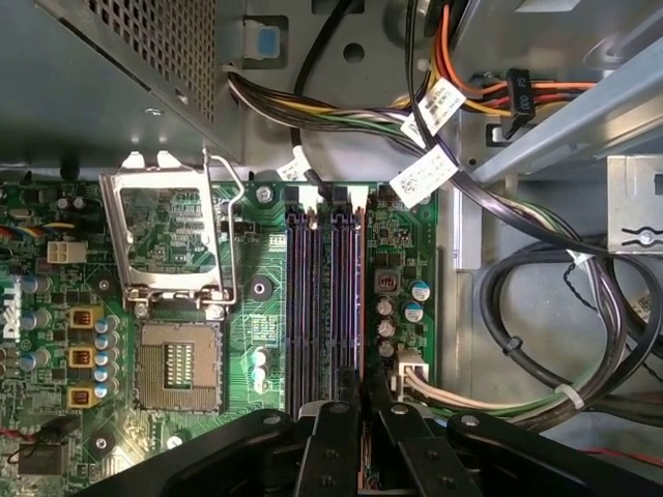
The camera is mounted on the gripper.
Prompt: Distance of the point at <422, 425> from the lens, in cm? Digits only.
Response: 11.0

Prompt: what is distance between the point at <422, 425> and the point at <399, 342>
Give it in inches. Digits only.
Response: 2.9

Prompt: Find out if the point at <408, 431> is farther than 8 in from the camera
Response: No

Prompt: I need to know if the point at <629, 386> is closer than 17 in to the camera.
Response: Yes

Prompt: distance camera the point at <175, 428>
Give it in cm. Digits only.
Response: 19.1

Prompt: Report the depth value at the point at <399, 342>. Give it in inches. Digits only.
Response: 7.2

